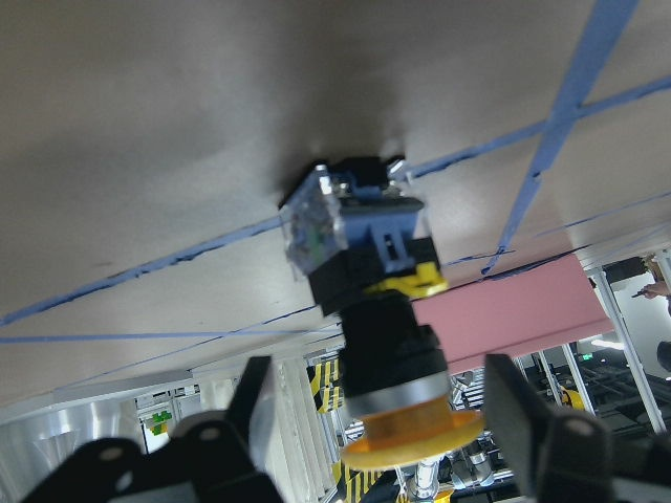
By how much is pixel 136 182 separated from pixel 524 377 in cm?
10.8

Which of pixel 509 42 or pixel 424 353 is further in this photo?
pixel 424 353

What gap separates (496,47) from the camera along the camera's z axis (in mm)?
98

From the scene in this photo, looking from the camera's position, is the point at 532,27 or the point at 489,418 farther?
the point at 489,418

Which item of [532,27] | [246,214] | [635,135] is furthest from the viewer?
[635,135]

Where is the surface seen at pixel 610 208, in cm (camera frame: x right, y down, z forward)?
(18.5, -2.9, 34.0)

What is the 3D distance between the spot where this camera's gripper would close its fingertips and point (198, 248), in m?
0.074

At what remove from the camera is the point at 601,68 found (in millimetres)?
120

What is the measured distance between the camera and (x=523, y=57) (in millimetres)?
104

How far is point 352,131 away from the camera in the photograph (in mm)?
116

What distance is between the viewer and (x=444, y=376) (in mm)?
130

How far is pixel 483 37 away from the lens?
0.093 m

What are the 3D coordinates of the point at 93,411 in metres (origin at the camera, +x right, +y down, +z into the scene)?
(-0.300, 0.194, 0.587)

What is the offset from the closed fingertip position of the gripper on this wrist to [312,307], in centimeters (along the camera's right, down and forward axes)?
(-3.7, 0.9, 24.9)

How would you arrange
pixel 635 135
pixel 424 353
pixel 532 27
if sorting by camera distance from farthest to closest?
pixel 635 135 → pixel 424 353 → pixel 532 27

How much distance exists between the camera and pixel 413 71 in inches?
3.86

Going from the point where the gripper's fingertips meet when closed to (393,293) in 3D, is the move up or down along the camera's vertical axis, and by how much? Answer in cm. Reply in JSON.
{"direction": "up", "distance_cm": 2.7}

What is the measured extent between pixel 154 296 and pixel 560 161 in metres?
0.180

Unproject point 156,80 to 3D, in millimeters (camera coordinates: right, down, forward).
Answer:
(-30, -27, 79)

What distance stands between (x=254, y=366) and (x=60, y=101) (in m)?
0.086

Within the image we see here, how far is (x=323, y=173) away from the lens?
12.8cm

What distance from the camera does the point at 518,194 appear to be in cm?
22.5

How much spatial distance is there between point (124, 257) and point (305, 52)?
0.105m

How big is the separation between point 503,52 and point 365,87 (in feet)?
0.096

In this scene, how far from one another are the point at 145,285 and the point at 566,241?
1.308 ft

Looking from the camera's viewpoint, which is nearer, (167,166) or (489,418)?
(167,166)

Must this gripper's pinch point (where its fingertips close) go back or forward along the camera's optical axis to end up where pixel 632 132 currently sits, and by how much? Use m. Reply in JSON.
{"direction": "forward", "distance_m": 0.021}
